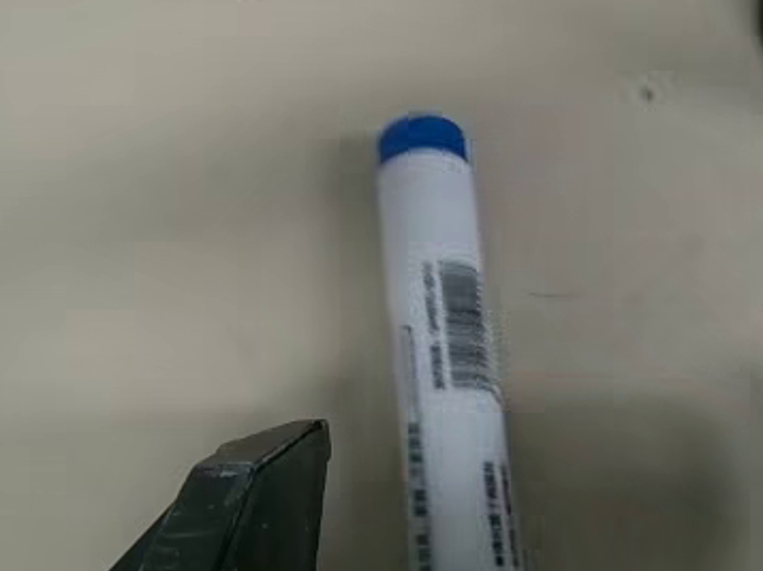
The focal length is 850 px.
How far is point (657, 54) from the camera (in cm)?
15.0
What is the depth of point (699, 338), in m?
0.126
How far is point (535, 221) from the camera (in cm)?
13.5
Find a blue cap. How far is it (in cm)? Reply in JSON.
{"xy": [413, 131], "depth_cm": 12.6}
